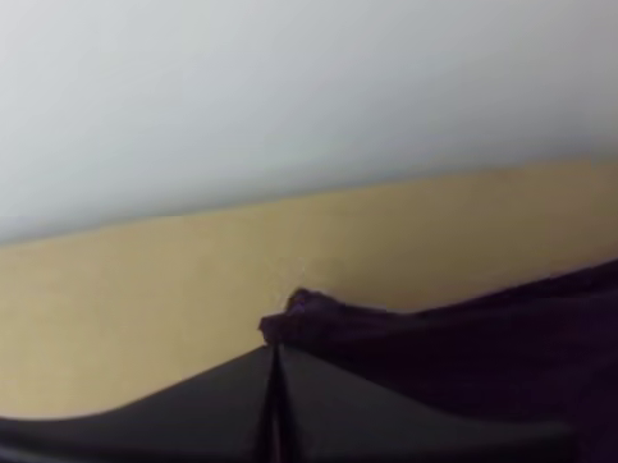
Question: Tell me the distance from the viewpoint to the surface at x=383, y=296. (in cm)
Answer: 27.8 cm

Question: Tell me how far into the scene the surface at x=470, y=282 sits, measured from the camera. (in cm)
Answer: 29.3 cm

Question: Depth to the surface at x=17, y=301, please. (in cm)
Answer: 25.2 cm

Question: Could you estimate how far the surface at x=158, y=224 is from the camera (cm)?
Answer: 32.8 cm

Question: how far the surface at x=383, y=296 from the surface at x=158, y=224
(in cm)
Answer: 17.8 cm

Question: How much farther from the viewer is the surface at x=351, y=69 than the surface at x=46, y=77 (cm)?
Answer: 10.0 cm

Question: how far apart the surface at x=470, y=282 and the surface at x=351, y=69
(in cm)
Answer: 25.4 cm

